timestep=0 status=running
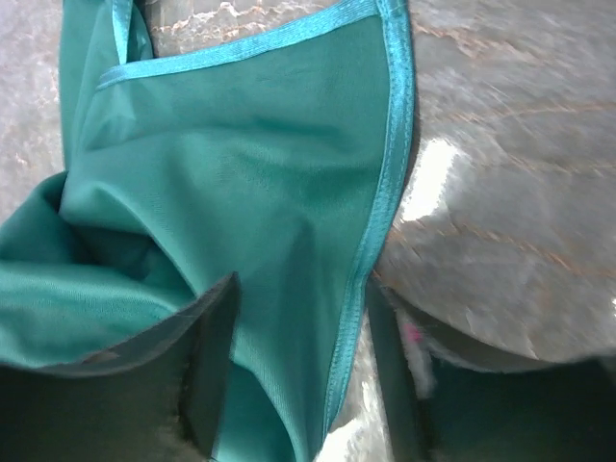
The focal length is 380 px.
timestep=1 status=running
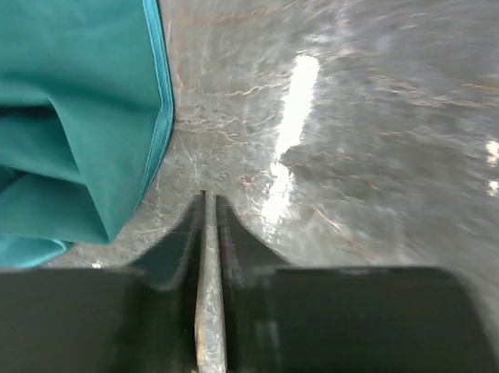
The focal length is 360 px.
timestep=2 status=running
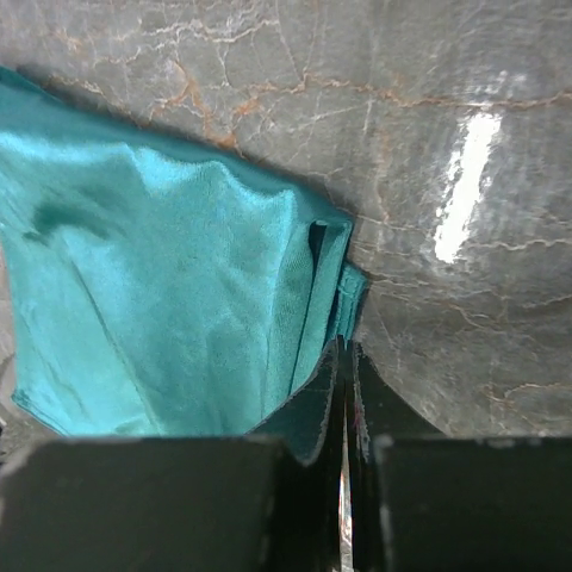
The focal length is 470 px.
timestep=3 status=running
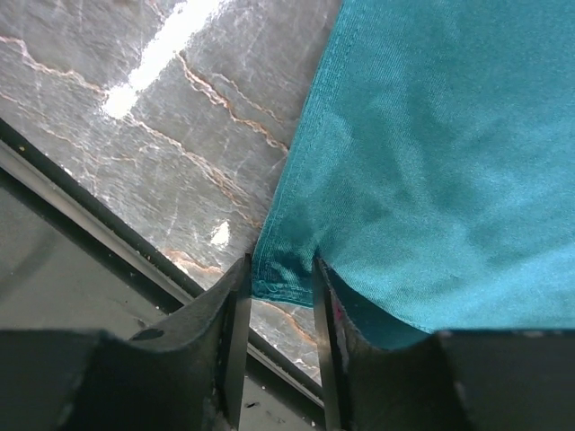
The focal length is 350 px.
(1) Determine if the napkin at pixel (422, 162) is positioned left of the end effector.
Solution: No.
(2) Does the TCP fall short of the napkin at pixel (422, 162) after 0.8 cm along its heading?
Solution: Yes.
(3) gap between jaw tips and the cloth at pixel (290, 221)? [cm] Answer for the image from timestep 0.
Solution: Approximately 2.6 cm.
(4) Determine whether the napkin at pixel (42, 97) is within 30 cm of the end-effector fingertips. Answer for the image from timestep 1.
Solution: Yes.
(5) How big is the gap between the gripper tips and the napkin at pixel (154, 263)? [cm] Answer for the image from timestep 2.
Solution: Approximately 11.0 cm.
